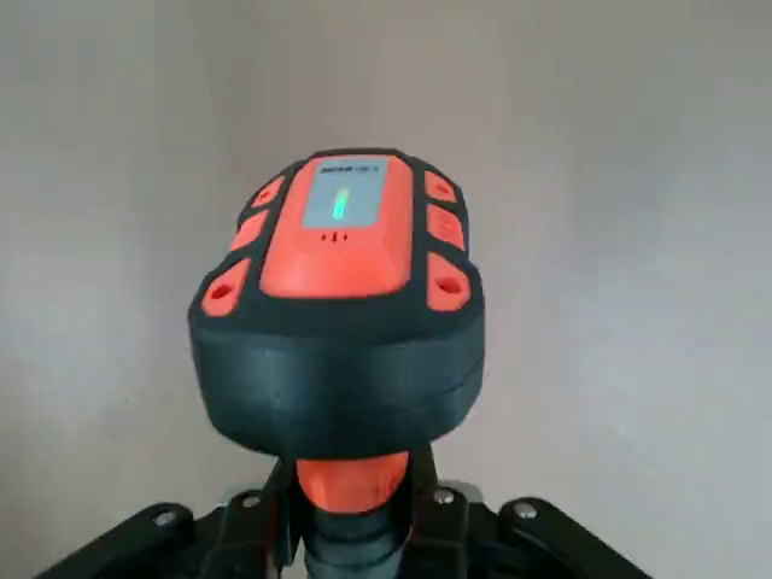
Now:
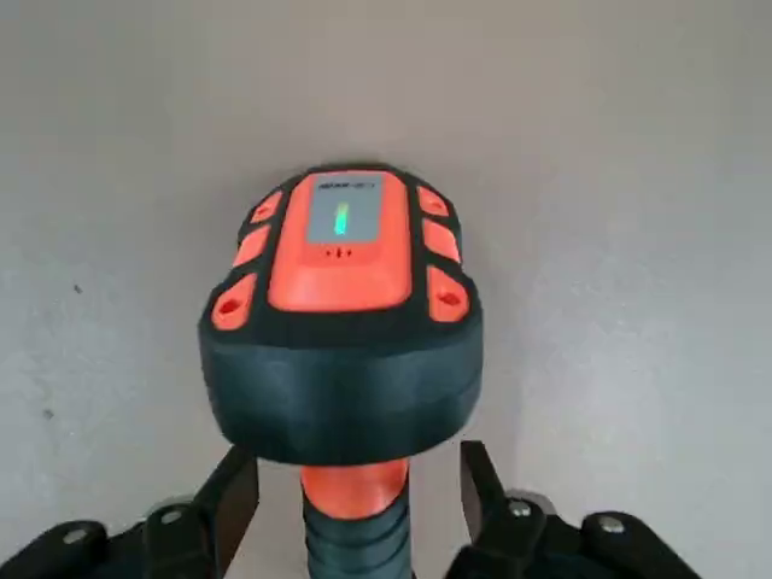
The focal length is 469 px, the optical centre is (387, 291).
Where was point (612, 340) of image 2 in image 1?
[553, 315]
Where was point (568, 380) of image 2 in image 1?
[529, 338]
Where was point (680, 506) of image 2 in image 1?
[597, 409]
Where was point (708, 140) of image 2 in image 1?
[601, 204]
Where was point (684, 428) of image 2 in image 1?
[597, 364]
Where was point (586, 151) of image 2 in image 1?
[534, 212]
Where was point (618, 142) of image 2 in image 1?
[551, 207]
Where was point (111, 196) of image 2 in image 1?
hidden
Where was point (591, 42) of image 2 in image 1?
[534, 155]
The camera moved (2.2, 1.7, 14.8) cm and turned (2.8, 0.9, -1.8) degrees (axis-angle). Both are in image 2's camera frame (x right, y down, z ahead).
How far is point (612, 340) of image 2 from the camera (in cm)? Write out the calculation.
In image 1: (553, 315)
Lens distortion: small
With the camera's turn undone = (553, 315) rotated by (-2.8, -0.9, 1.8) degrees = (544, 343)
Shift in x = 544 - 612 = -68 px
Pixels from centre = 544 - 387 = 157 px
Depth = (focal length * move right - pixels from centre * move ahead) / shift = (469 * 2.2 - 157 * 14.8) / (-68) = (1031.8 - 2323.6) / (-68) = -1291.8 / (-68) = 19.0 cm
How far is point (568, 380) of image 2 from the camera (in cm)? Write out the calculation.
In image 1: (529, 338)
Lens distortion: small
With the camera's turn undone = (529, 338) rotated by (-2.8, -0.9, 1.8) degrees = (520, 365)
Shift in x = 520 - 568 = -48 px
Pixels from centre = 520 - 387 = 133 px
Depth = (focal length * move right - pixels from centre * move ahead) / shift = (469 * 2.2 - 133 * 14.8) / (-48) = (1031.8 - 1968.4) / (-48) = -936.6 / (-48) = 19.5 cm
